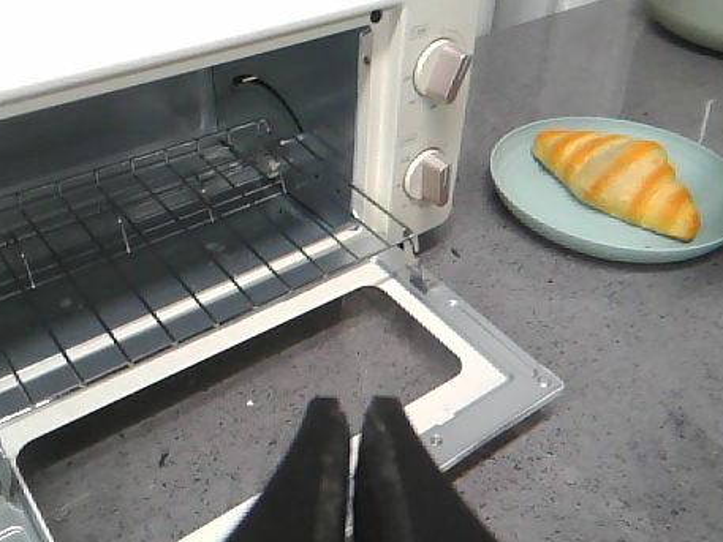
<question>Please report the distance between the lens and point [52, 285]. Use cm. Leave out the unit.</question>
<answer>46</answer>
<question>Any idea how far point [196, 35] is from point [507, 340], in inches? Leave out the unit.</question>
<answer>9</answer>
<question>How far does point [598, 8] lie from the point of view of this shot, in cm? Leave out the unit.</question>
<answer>97</answer>
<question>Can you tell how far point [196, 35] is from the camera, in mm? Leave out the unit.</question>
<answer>351</answer>
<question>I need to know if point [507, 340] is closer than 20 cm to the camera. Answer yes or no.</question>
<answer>No.</answer>
